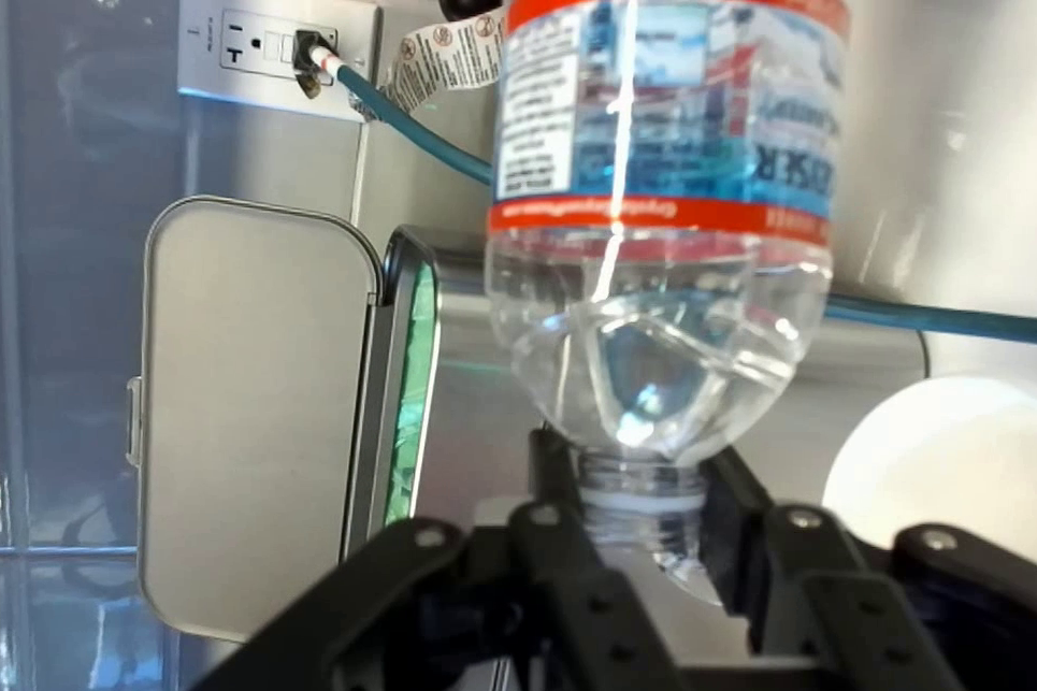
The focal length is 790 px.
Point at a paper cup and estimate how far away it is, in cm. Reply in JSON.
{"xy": [975, 455], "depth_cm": 17.9}
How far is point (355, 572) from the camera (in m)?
0.11
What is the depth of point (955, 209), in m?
0.32
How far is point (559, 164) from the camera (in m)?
0.14
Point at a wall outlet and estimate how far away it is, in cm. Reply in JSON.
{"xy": [254, 44], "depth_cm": 45.7}
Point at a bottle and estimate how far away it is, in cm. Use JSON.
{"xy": [670, 135], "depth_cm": 13.2}
